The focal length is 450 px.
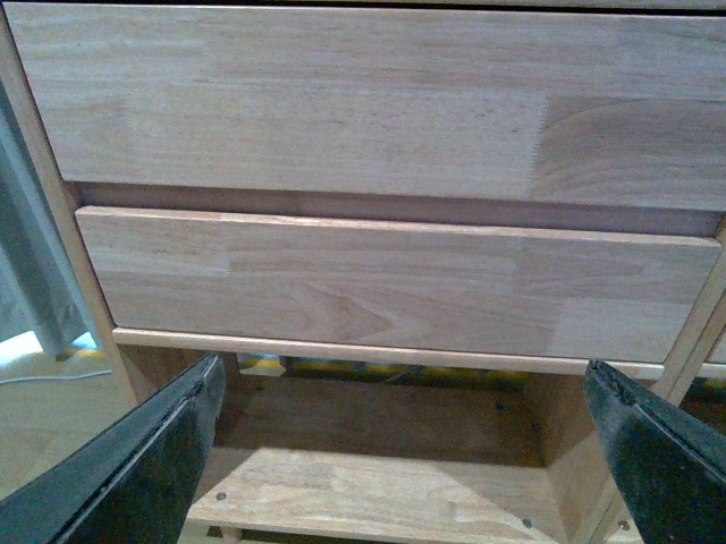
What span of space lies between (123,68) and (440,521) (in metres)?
0.659

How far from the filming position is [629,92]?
12.16 inches

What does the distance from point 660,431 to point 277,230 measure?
0.342 metres

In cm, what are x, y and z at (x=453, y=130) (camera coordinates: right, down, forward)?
(6.7, -10.9, 33.3)

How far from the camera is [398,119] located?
332mm

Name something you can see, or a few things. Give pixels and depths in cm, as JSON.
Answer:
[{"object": "low bottom board", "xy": [364, 499], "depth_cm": 67.3}]

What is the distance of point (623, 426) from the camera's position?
8.7 centimetres

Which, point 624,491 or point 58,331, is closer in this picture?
point 624,491

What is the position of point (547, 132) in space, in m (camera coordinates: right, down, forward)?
(0.135, -0.107, 0.328)

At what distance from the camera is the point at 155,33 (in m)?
0.314

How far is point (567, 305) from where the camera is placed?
1.333 feet

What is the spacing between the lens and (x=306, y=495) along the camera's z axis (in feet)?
2.221

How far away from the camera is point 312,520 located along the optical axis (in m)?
0.644

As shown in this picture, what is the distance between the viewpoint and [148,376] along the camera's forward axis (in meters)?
0.546

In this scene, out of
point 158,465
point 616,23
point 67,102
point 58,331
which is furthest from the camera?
point 58,331

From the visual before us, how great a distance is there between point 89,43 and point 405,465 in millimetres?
672

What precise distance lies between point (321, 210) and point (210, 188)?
0.314ft

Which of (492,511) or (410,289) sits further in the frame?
(492,511)
